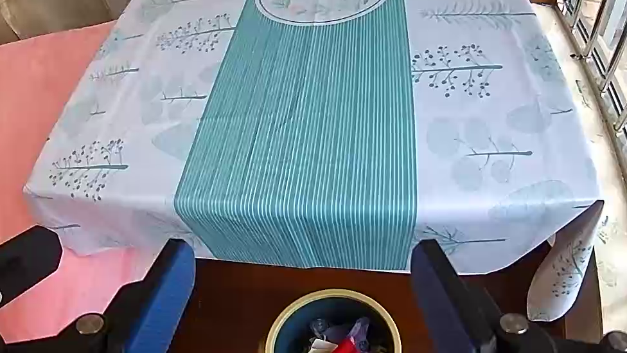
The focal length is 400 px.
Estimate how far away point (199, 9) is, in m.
0.57
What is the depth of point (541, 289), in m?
0.39
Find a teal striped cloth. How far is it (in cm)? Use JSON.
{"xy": [299, 171], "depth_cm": 36.4}
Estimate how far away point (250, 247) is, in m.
0.40
